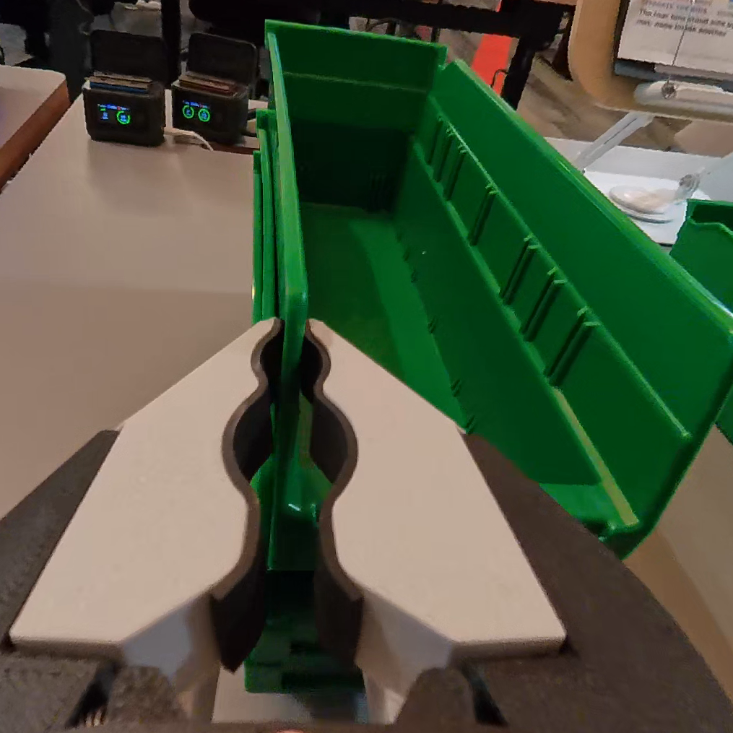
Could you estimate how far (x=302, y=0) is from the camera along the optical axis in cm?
174.0

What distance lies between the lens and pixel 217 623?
6.7cm

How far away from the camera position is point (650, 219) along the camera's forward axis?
25.87 inches

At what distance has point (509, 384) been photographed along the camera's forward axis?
0.226 metres

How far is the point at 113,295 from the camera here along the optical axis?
1.272 ft
